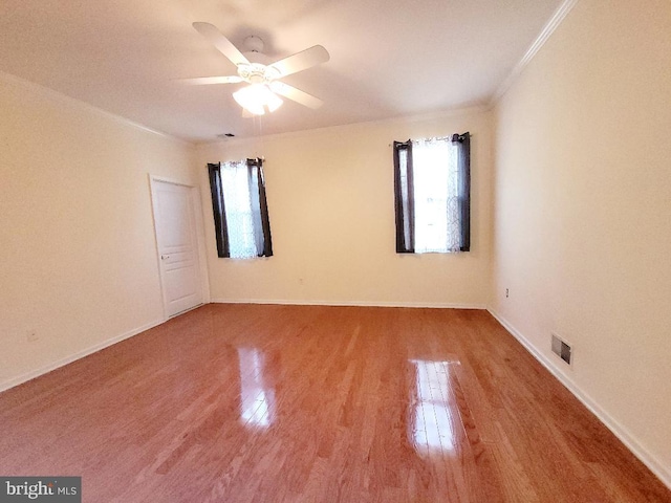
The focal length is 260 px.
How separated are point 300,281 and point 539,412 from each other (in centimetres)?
324

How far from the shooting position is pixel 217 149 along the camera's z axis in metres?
4.30

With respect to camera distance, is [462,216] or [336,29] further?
[462,216]

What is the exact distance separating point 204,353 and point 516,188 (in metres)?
3.57

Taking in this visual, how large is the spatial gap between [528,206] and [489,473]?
2.13 m

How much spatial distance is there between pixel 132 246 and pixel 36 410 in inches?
76.1

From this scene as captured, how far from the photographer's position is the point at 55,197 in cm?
257

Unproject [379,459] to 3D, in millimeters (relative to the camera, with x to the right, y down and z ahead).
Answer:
(221, 1059, 1336)

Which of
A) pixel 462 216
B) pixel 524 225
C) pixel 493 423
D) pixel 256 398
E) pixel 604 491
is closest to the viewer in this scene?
pixel 604 491

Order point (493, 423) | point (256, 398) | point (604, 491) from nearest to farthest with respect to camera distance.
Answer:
point (604, 491), point (493, 423), point (256, 398)

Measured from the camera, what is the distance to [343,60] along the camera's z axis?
2281 mm

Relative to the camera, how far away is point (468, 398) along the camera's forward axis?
1.79 metres

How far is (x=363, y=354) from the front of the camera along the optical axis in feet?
8.10

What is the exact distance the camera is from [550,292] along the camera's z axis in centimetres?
206

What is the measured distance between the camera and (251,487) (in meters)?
1.22

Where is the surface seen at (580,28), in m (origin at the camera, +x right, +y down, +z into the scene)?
(1.54, -1.40, 1.65)

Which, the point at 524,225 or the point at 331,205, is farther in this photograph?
the point at 331,205

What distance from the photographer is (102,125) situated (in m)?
2.99

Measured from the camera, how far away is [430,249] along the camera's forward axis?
3693mm

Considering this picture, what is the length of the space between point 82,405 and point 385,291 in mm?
3311

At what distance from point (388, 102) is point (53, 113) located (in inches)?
136

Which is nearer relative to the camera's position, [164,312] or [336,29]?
[336,29]

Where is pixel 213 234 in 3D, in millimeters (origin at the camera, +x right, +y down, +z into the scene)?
(-2103, -298, 4520)
